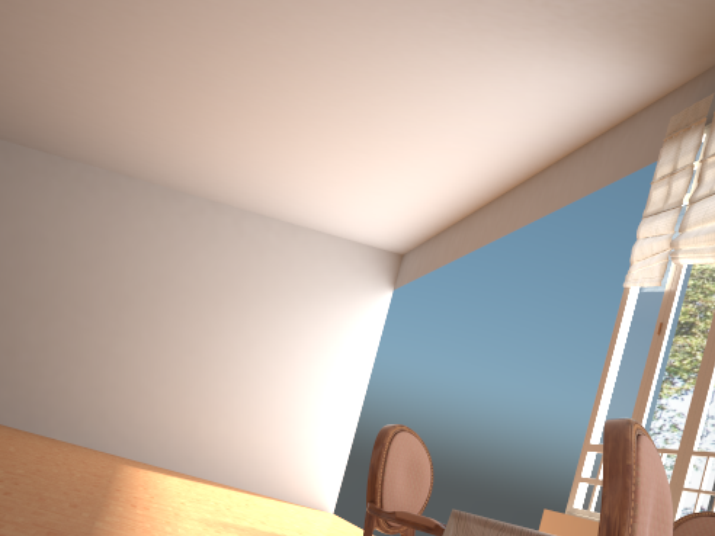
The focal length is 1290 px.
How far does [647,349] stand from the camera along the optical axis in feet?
27.7

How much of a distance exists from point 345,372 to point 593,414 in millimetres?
10321

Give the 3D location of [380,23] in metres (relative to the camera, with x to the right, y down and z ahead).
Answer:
(0.16, -1.82, 9.96)

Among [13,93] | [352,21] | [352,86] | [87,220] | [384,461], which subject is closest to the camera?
[384,461]

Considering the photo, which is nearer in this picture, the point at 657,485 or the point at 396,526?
the point at 657,485

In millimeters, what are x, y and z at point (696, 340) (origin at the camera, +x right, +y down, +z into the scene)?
(1980, 434, 7722)

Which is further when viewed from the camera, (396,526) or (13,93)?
(13,93)

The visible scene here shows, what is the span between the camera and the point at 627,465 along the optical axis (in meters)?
2.11

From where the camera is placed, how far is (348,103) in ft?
40.3

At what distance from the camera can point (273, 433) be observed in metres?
18.9

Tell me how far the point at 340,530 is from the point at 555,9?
24.7 ft

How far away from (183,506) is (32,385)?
7758 millimetres

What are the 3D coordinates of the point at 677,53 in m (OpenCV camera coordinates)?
(2.14, -1.43, 9.07)

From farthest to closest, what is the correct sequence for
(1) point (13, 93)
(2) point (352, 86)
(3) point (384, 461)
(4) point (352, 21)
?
(1) point (13, 93)
(2) point (352, 86)
(4) point (352, 21)
(3) point (384, 461)

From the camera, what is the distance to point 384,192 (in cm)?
1560

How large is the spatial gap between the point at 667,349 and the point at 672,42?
7.06ft

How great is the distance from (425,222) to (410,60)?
625 centimetres

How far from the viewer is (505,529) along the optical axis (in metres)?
4.10

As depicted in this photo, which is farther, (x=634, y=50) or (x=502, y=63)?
(x=502, y=63)

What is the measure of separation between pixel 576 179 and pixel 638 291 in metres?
2.82

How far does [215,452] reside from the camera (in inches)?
737

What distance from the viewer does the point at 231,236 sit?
1909cm

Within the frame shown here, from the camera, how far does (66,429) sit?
18375 millimetres
